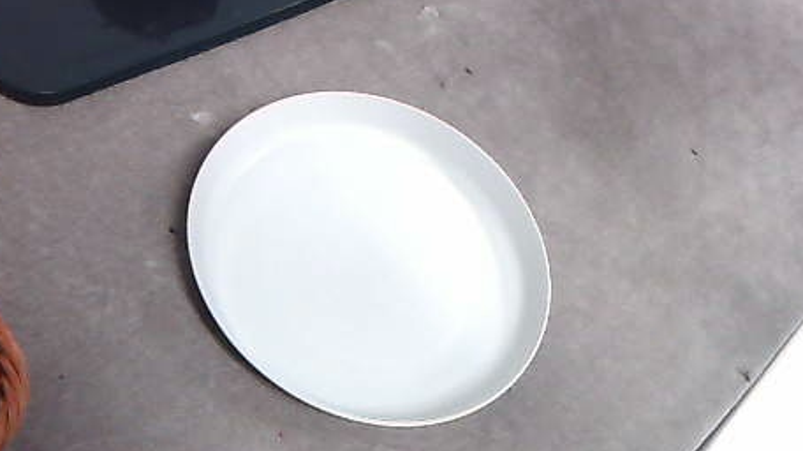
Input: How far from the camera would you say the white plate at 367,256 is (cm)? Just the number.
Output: 41
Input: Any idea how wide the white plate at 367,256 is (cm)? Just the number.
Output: 19
